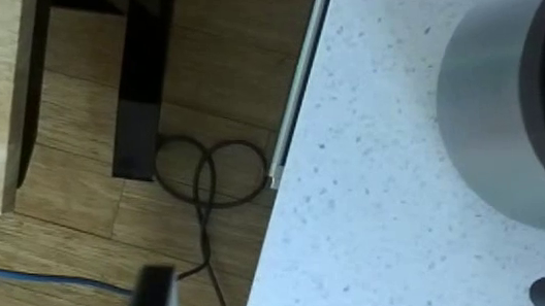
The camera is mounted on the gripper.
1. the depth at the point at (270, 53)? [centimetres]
about 138 centimetres
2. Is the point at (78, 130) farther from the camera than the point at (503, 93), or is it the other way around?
the point at (78, 130)
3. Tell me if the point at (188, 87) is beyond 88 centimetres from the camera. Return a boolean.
true
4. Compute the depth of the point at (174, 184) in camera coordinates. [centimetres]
about 139 centimetres
